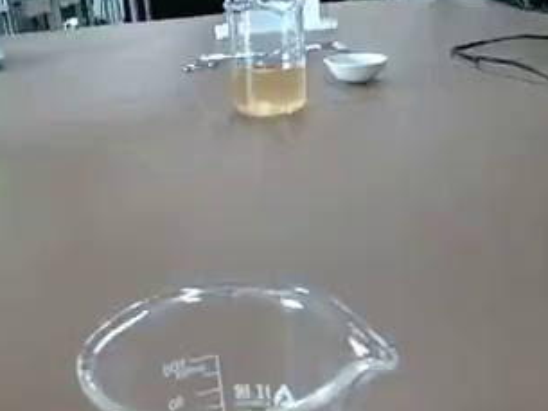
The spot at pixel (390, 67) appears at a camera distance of 34.6 in.
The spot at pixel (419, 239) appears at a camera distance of 14.5 in.
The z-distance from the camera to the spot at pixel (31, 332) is 11.8 in.
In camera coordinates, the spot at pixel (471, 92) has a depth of 28.0 in.
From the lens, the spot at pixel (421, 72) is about 32.5 in away.
